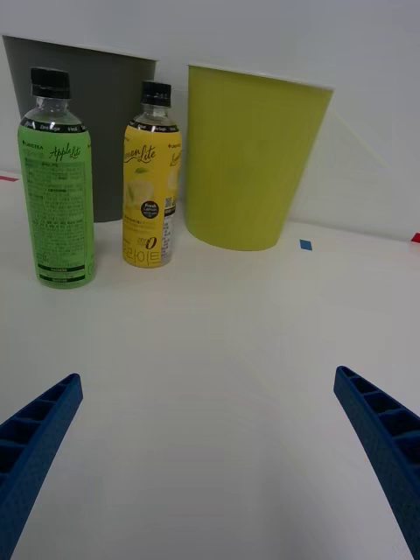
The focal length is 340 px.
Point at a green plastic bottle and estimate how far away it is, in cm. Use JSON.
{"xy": [56, 160], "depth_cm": 30.1}
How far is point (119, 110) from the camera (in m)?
0.455
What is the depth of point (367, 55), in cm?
50.5
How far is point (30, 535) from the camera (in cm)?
18.6
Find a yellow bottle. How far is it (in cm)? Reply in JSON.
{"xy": [152, 149], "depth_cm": 36.0}
